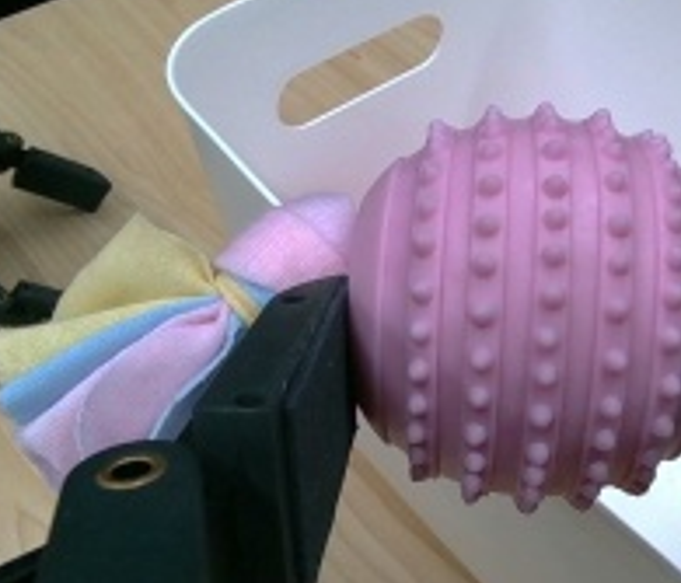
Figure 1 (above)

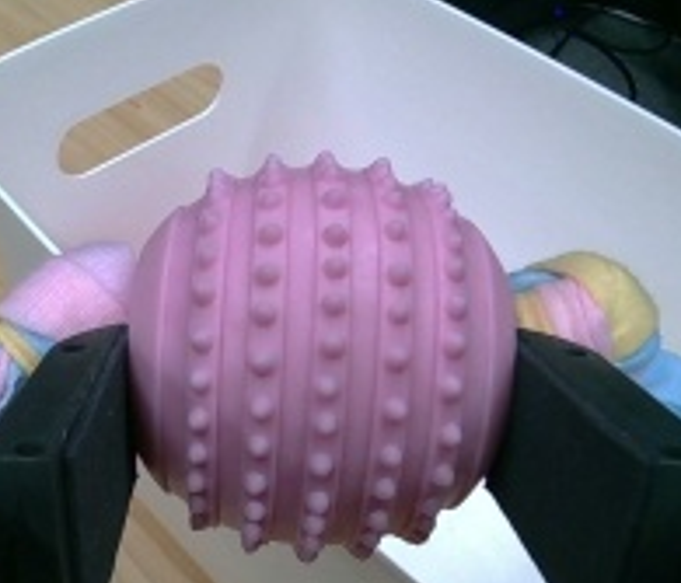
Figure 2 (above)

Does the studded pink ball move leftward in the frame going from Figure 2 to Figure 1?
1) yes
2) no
2
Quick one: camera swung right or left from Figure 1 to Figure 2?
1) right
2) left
1
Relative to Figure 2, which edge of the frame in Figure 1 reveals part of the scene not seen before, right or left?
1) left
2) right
1
